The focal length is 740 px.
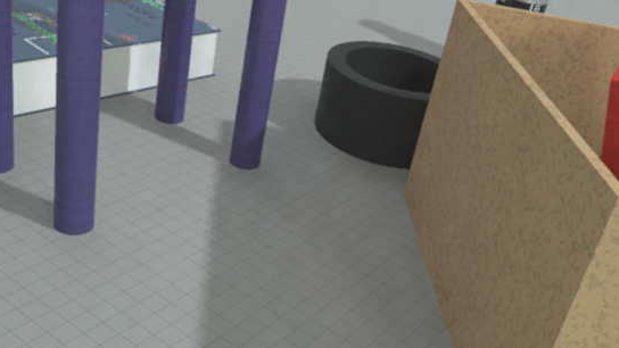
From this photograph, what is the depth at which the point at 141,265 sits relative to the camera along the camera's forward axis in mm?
339

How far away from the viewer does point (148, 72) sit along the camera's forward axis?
1.638 ft

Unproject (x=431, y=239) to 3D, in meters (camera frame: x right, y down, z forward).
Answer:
(0.062, 0.033, 0.375)

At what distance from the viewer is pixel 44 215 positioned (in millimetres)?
359

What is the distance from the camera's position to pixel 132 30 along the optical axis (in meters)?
0.50

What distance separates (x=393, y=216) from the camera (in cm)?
41.5

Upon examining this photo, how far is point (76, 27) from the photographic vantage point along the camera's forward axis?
302mm

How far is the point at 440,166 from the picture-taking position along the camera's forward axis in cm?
37.5

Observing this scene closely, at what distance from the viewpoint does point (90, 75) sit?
31.4cm

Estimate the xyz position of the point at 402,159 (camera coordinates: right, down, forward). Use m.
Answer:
(0.058, -0.009, 0.466)

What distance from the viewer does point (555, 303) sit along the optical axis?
0.781 feet

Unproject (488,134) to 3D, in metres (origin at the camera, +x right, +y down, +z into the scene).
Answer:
(0.077, -0.017, 0.315)
